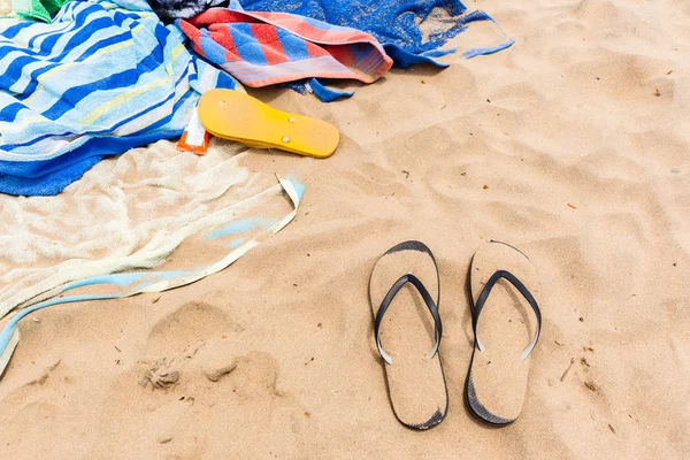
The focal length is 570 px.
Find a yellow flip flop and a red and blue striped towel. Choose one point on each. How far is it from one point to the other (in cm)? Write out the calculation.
Yellow flip flop: pixel (265, 124), depth ~ 97.3 cm
Red and blue striped towel: pixel (284, 47), depth ~ 109.7 cm
Gap across the image ~ 17.4 cm
Depth gap = 109.7 - 97.3 = 12.4 cm
Distance = sqrt(gap across the image**2 + depth gap**2) = sqrt(17.4**2 + 12.4**2) = 21.4 cm
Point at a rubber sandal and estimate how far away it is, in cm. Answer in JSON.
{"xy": [411, 334], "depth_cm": 76.0}
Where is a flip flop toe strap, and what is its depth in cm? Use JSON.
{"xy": [390, 300], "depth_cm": 75.4}
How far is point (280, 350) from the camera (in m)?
0.733
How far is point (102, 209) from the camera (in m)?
0.889
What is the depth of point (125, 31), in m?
1.028
